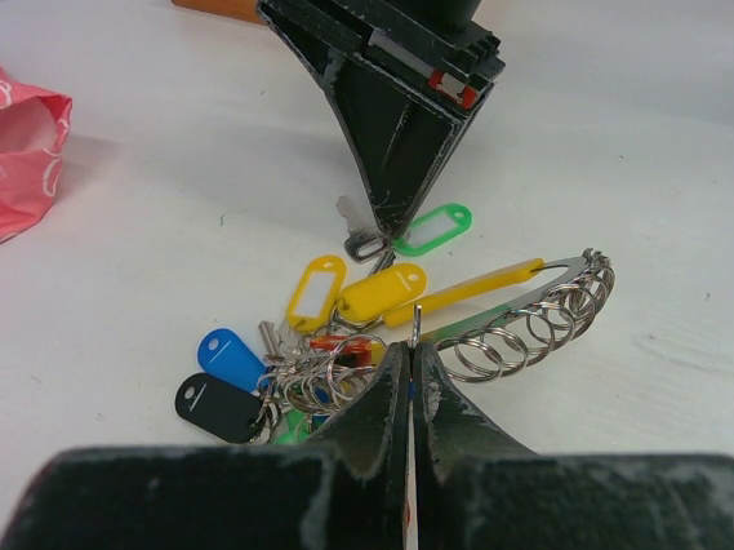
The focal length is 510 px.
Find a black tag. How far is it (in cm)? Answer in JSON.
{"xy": [225, 411], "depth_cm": 21.8}
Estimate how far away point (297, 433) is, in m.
0.207
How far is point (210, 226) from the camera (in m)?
0.294
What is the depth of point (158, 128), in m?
0.353
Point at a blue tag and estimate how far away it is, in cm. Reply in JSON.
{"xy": [225, 356], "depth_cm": 23.5}
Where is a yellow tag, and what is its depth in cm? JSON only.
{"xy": [368, 298], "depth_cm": 24.9}
